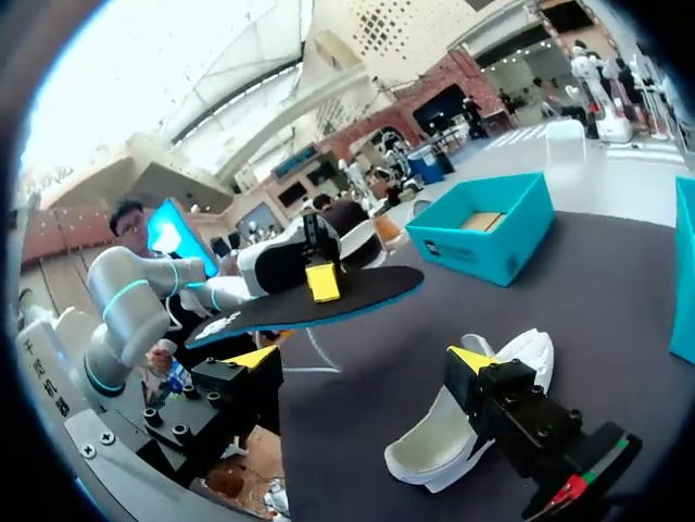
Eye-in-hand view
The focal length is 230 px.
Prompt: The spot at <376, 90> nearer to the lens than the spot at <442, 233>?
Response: no

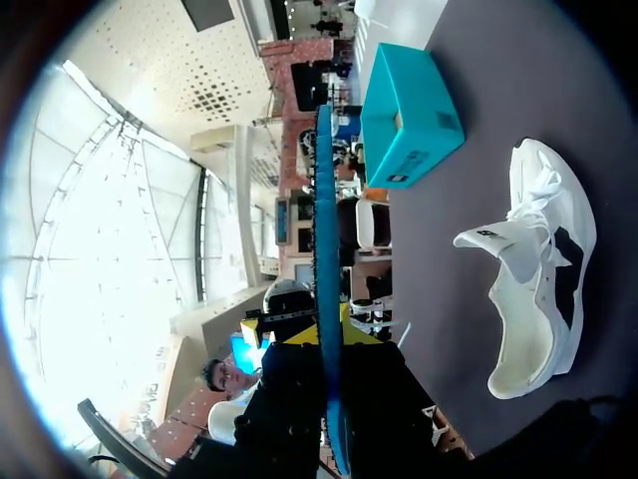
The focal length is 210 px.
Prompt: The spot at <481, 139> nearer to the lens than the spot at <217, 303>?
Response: yes

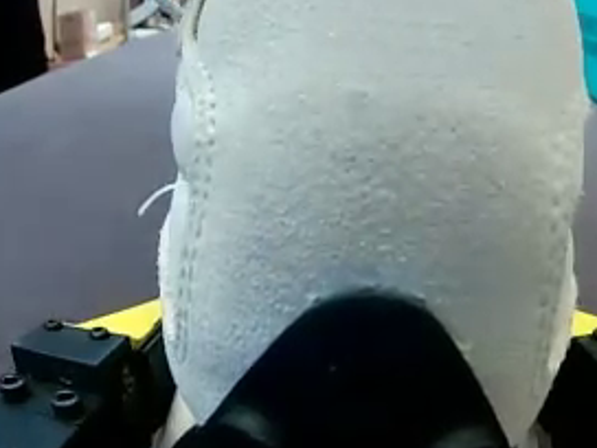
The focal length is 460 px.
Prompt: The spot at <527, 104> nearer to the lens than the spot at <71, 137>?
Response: yes

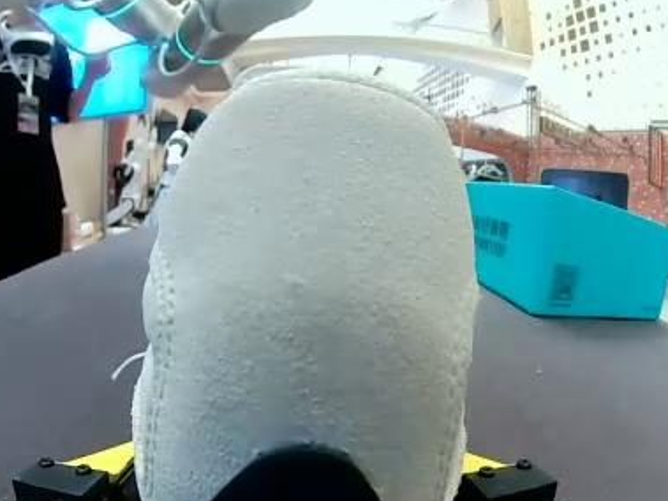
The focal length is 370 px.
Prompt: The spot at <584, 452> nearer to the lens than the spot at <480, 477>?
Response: no

